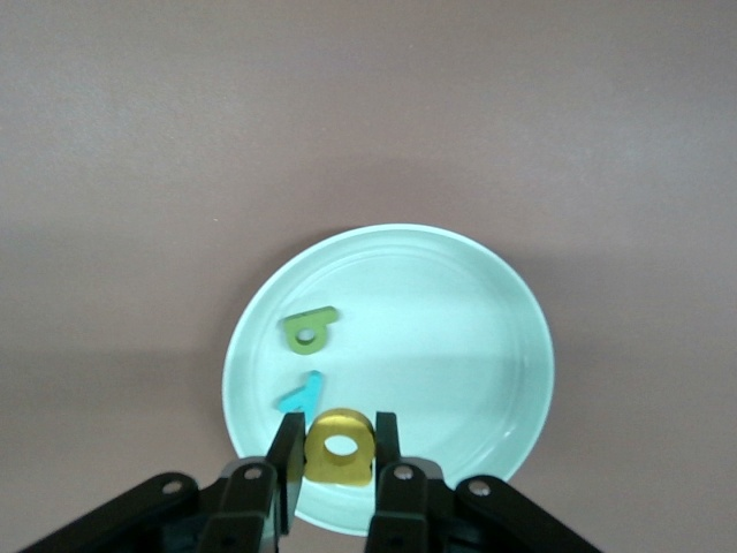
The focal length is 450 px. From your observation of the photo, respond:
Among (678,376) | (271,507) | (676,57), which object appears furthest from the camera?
(678,376)

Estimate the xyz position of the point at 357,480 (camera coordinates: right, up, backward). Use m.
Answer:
(-0.005, -0.069, -0.152)

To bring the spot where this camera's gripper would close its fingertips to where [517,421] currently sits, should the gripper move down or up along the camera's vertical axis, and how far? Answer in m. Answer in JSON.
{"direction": "down", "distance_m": 0.033}

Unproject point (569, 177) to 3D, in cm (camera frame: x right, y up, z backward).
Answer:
(12.4, 6.3, -27.8)

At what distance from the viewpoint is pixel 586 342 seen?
301 mm

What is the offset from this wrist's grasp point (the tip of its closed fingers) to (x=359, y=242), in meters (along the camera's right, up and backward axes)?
(0.004, 0.080, -0.090)

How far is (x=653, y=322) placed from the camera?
0.304 metres

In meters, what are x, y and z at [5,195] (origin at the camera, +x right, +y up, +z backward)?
(-0.202, 0.046, -0.243)

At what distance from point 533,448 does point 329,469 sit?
0.213m

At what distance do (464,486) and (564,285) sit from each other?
0.214 metres

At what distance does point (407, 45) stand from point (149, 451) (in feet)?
0.960

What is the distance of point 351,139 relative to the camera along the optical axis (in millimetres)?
259

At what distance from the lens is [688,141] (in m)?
0.283

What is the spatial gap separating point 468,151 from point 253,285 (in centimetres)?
15.2

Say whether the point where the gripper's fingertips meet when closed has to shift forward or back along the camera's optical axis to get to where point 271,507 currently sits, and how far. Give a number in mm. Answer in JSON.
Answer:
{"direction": "back", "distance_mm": 58}

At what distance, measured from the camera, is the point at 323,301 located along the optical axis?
269mm

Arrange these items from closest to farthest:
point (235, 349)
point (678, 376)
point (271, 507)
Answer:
1. point (271, 507)
2. point (235, 349)
3. point (678, 376)

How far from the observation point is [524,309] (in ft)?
0.874

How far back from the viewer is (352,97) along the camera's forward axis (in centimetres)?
25.5

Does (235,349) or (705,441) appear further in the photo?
(705,441)

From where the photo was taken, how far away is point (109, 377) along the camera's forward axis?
269 mm

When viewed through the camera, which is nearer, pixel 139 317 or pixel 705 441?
pixel 139 317

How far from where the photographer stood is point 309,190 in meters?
0.262

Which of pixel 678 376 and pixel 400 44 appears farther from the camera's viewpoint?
pixel 678 376

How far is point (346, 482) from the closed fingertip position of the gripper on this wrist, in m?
0.016

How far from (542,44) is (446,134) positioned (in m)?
0.078
